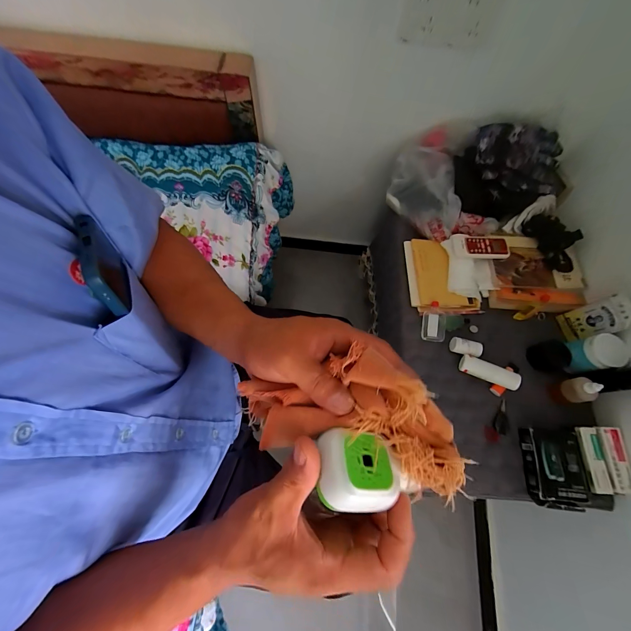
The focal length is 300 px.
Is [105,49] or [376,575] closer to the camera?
[376,575]

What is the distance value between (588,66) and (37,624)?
1119mm

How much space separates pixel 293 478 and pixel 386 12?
2.470ft

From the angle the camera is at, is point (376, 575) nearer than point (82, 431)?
Yes

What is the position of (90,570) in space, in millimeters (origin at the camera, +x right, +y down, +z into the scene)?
(-198, 225, 260)

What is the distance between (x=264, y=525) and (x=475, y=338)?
2.053 ft

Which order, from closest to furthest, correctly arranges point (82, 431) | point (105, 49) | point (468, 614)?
point (82, 431) → point (105, 49) → point (468, 614)

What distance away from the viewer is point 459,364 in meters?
0.655

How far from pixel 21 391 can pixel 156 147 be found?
31.48 inches

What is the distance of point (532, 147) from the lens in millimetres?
690

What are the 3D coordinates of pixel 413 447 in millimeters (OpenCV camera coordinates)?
(68, 91, 204)

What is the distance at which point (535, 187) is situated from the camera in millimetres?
719

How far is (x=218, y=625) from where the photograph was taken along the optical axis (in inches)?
27.63

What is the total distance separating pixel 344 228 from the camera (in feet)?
3.713

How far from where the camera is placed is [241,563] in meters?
0.199

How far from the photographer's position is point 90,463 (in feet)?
0.707

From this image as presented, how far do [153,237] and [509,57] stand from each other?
78.6cm

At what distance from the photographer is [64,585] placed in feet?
0.833

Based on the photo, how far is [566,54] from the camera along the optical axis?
577 millimetres

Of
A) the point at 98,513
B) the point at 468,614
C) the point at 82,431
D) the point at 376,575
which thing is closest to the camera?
the point at 376,575

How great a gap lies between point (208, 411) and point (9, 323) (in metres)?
0.246

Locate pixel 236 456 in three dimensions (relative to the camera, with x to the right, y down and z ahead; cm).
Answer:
(-13.5, 24.0, 50.1)

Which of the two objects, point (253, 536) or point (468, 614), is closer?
point (253, 536)
